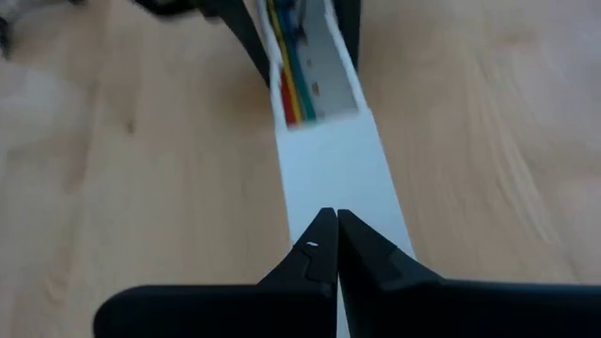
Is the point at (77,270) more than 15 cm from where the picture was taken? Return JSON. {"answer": true}
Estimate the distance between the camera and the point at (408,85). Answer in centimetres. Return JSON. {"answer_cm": 21}
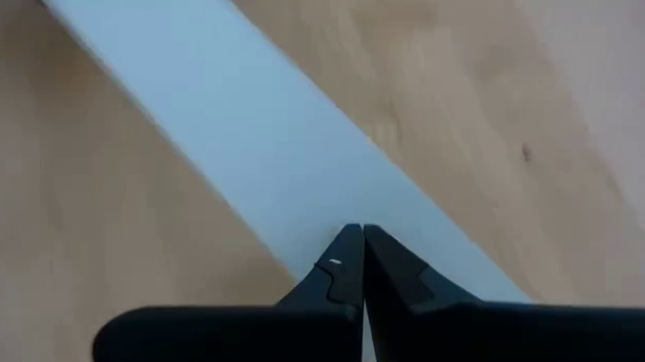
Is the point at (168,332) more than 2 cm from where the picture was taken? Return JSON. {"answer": true}
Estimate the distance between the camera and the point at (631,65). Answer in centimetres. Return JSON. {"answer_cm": 17}
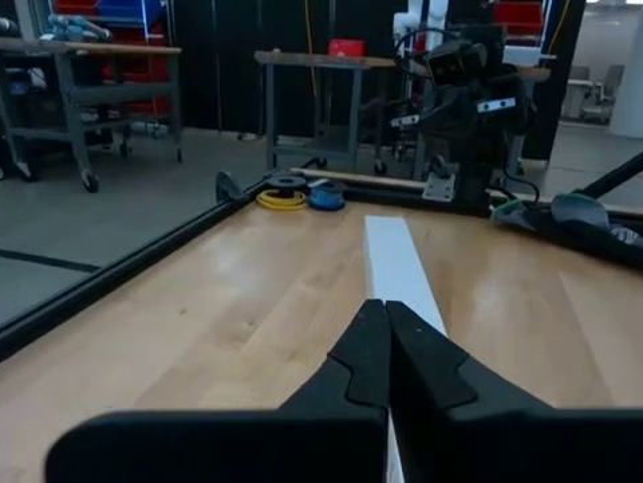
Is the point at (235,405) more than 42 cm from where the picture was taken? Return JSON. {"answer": false}
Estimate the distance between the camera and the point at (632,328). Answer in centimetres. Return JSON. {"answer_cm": 41}
